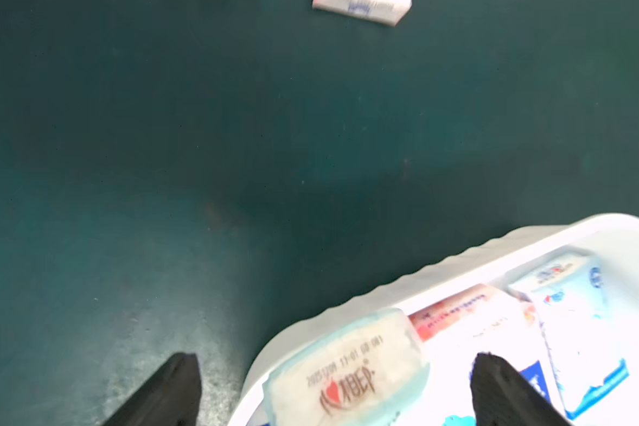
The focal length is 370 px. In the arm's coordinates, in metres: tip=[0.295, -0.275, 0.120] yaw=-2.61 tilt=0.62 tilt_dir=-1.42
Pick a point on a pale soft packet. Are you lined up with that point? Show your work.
Pale soft packet: pixel (347, 384)
Going straight down, the gripper lands at: (287, 290)
Gap right in the image ~ 0.011 m
Gap up in the image ~ -0.015 m
Image right, in the arm's axes = (cos(yaw), sin(yaw)) = (cos(-2.61), sin(-2.61)) = (-0.862, -0.507)
Image up, in the arm's axes = (-sin(yaw), cos(yaw)) = (0.507, -0.862)
Move = gap right * image right + gap up * image up = 0.011 * (-0.862, -0.507) + (-0.015) * (0.507, -0.862) = (-0.017, 0.007) m
Goal = tip + move = (0.295, -0.275) + (-0.017, 0.007) = (0.278, -0.268) m
Distance to move = sqrt((-0.017)**2 + 0.007**2) = 0.018 m
Lined up (within 0.02 m)? 0.018 < 0.02, so yes
